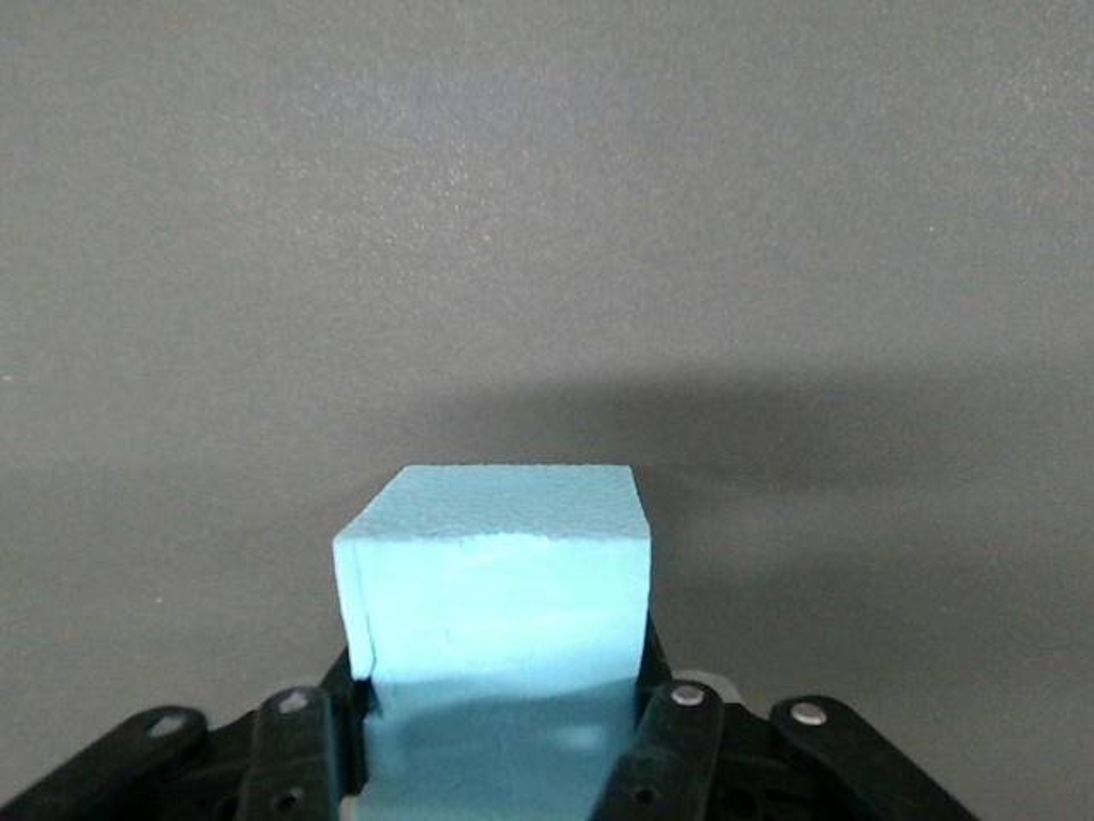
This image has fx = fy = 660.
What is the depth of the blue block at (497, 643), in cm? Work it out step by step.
Actual size ≈ 5.4 cm
Endpoints: (349, 643), (641, 643)
Size in the image = 641 - 349 = 292 px
Distance = focal length · actual size / size in the image = 660 · 5.4 / 292 = 12.2 cm
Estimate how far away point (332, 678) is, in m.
0.127
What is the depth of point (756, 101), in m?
0.155
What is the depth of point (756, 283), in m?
0.161
